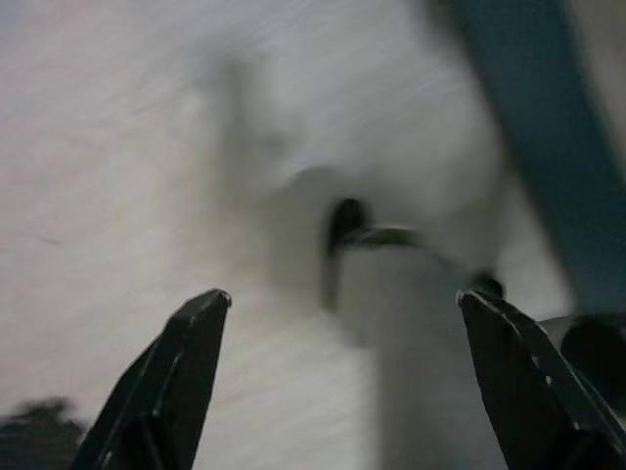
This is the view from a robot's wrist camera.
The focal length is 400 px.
In this picture, how far from the camera is point [424, 86]?
A) 355 mm B) 589 mm C) 976 mm
B
Compute the depth of point [504, 414] in camera coordinates.
A) 147 mm B) 88 mm C) 32 mm D) 53 mm
B
I want to know how far point [108, 129] is from the camera.
A) 1429 mm B) 553 mm C) 889 mm D) 2295 mm
B
Depth estimate for point [166, 336], please.
A) 49 mm B) 83 mm
B
Could you work out the distance between point [108, 129] and point [166, 336]?
A) 564 mm B) 1494 mm C) 918 mm
A
What is the direct line distance between point [222, 126] and point [304, 142]?
A) 84 mm B) 170 mm C) 119 mm
C
What's the 3D distance point [424, 86] to point [504, 414]?
A) 578 mm B) 1128 mm
A
What distance separates point [222, 126] from the camera?
A) 54 mm B) 258 mm C) 118 mm D) 566 mm
D
